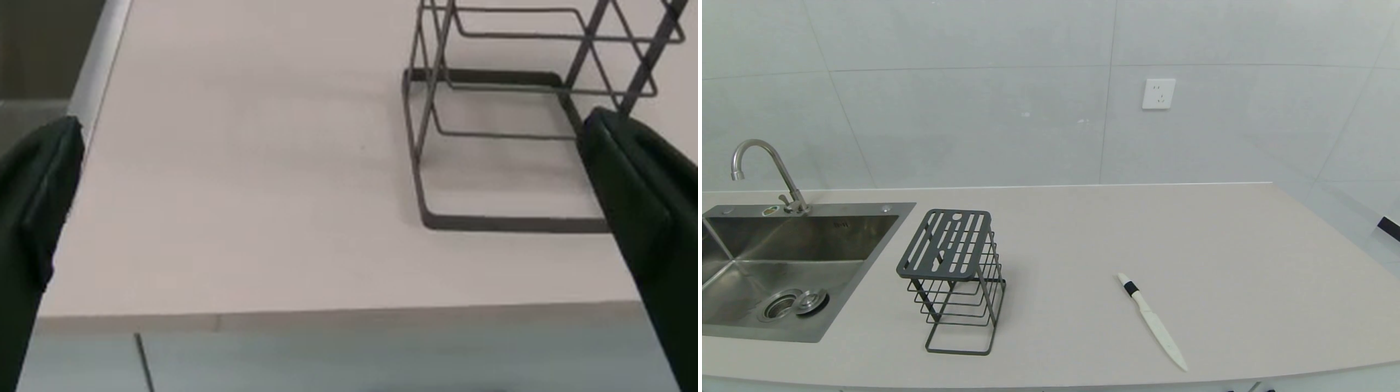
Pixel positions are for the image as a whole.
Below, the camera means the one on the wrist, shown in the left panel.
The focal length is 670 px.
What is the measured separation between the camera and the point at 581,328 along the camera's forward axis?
0.389 metres

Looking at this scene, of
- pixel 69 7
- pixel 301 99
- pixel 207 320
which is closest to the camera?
pixel 207 320

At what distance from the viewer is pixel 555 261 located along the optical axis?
375 millimetres

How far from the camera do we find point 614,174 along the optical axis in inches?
4.79

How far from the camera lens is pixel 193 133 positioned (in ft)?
1.407

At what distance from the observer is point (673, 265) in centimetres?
10.6

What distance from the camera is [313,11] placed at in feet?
1.814

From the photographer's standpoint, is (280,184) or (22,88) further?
(22,88)

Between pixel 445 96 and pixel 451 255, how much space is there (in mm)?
146

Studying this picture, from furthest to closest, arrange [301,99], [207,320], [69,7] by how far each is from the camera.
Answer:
[69,7] → [301,99] → [207,320]

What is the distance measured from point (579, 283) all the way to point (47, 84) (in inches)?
21.83

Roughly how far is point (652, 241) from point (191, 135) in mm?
355

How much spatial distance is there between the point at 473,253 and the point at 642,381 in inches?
6.53

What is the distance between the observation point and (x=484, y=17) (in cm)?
56.8

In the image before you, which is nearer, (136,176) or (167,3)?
(136,176)

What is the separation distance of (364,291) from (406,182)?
9.0cm

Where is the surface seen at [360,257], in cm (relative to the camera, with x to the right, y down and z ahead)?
(0.5, 3.3, 36.5)

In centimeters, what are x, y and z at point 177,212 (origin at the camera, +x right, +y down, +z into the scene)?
(-10.0, 0.9, 37.8)

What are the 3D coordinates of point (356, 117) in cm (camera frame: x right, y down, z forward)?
(0.3, -5.4, 45.3)

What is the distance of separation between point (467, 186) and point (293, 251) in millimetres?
118

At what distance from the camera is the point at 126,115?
0.438 metres

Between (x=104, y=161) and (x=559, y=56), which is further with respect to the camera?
(x=559, y=56)

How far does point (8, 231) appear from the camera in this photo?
0.091m
